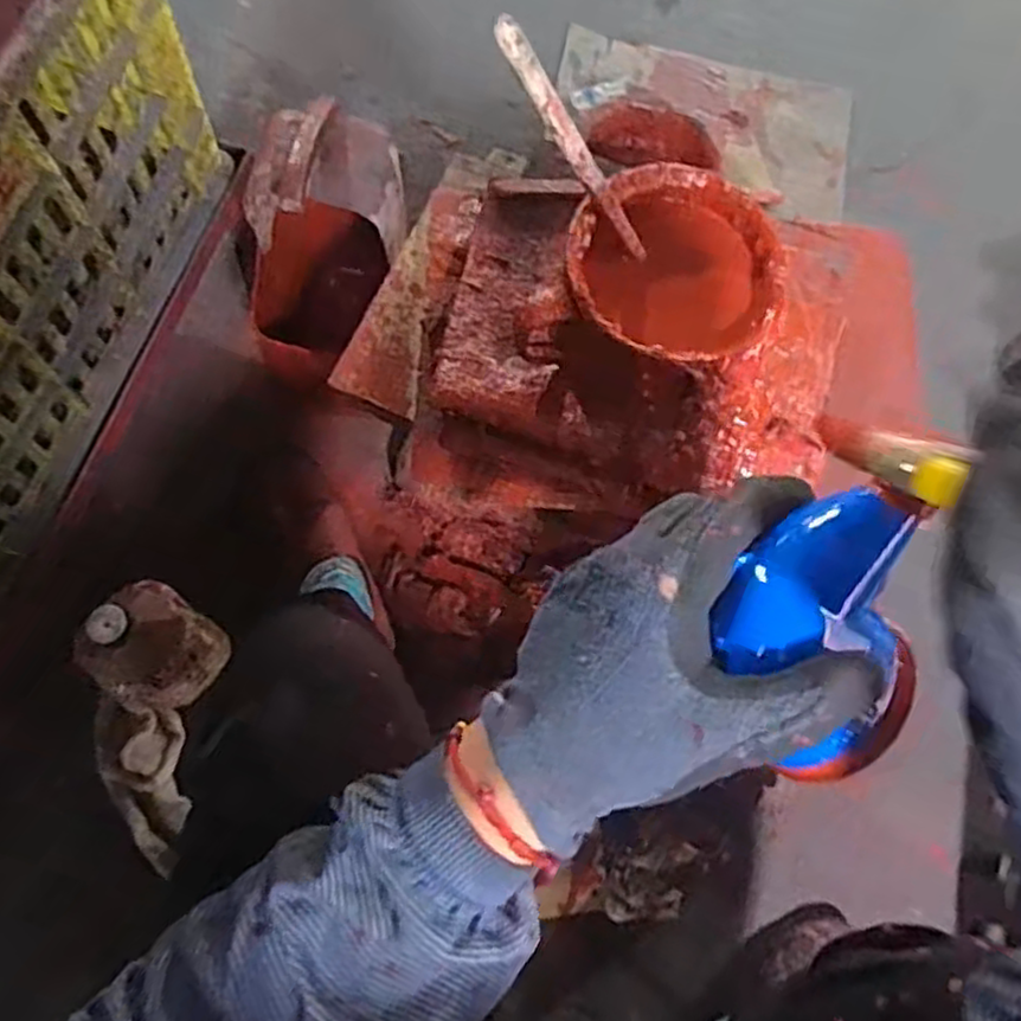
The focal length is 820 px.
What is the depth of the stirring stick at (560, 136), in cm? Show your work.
Edge pixels: (498, 15), (635, 259)
Real span ≈ 17.2 cm
Apparent span = √((635 − 498)² + (259 − 15)²) = 280 px
Distance from the camera = focal length × real span / apparent span = 820 × 17.2 / 280 = 50.4 cm
